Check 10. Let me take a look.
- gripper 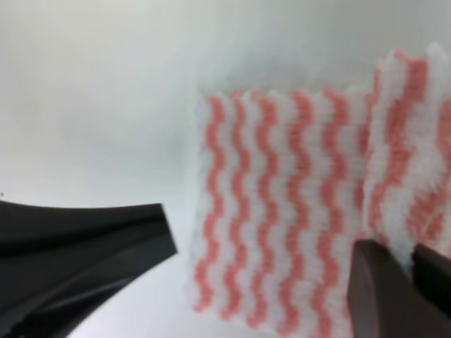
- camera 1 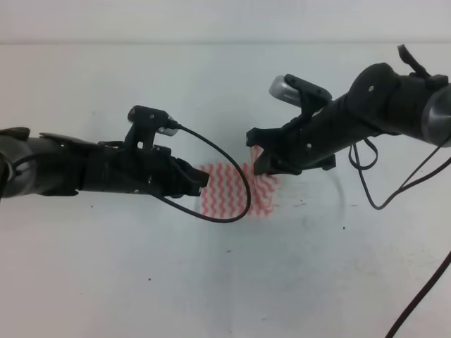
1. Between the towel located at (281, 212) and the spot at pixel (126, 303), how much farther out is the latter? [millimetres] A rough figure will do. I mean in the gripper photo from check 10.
54
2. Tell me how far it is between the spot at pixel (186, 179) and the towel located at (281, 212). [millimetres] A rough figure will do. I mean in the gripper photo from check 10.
55
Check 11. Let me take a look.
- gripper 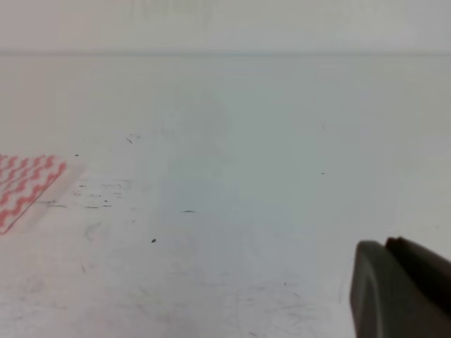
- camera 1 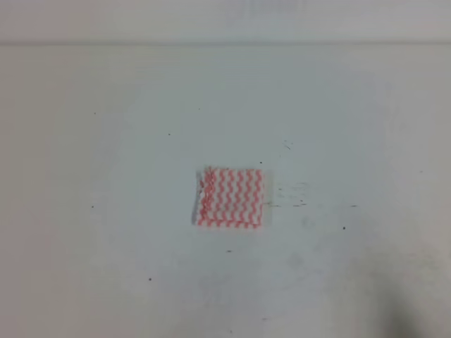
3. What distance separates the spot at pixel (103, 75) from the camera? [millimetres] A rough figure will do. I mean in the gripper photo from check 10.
245
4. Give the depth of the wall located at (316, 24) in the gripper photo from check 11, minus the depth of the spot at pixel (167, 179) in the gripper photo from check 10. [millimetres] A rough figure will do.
403
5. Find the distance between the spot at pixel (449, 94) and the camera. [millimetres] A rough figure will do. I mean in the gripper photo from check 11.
517
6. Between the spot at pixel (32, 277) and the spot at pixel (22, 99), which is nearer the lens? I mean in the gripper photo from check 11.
spot at pixel (32, 277)
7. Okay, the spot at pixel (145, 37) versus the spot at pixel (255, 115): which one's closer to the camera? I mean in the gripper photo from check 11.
spot at pixel (255, 115)
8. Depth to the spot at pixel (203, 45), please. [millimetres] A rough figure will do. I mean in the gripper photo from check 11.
660
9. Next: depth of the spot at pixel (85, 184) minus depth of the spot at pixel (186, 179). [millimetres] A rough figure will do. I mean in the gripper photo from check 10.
39
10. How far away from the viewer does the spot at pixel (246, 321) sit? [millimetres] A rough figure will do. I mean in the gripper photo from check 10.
200
